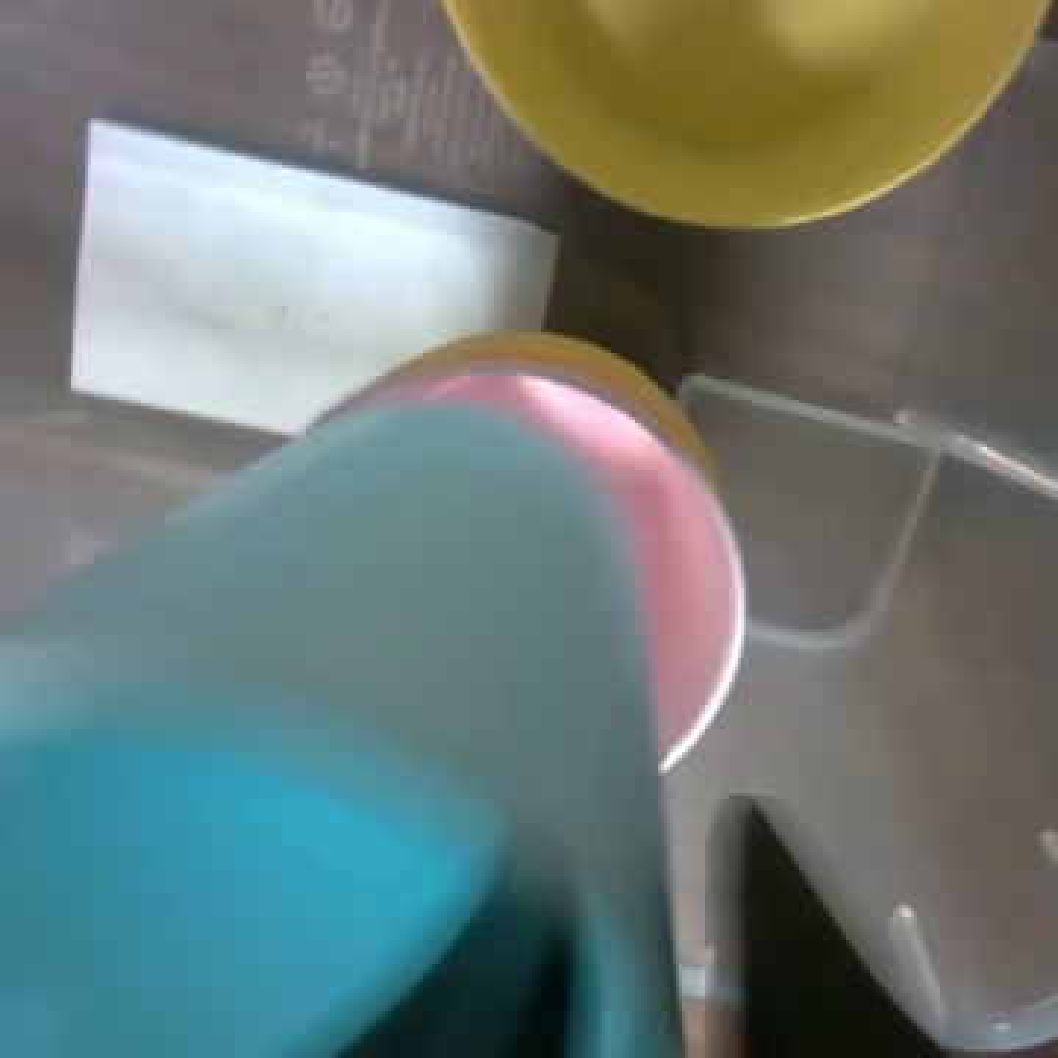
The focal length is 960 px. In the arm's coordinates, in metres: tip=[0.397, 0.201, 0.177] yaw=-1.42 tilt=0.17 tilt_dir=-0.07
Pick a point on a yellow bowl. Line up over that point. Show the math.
Yellow bowl: pixel (739, 113)
Spot straight below the gripper: (629, 477)
Offset right in the picture ≈ 0.024 m
Offset up in the picture ≈ 0.091 m
Picture right, in the arm's axes = (cos(yaw), sin(yaw)) = (cos(-1.42), sin(-1.42)) = (0.150, -0.989)
Picture up, in the arm's axes = (-sin(yaw), cos(yaw)) = (0.989, 0.150)
Move = offset right × picture right + offset up × picture up = 0.024 × (0.150, -0.989) + 0.091 × (0.989, 0.150) = (0.094, -0.010) m
New position = tip + move = (0.397, 0.201) + (0.094, -0.010) = (0.491, 0.191) m
Distance to move = √(0.094² + (-0.010)²) = 0.095 m
Lined up to begin with (within 0.02 m)? 0.095 ≥ 0.02, so no
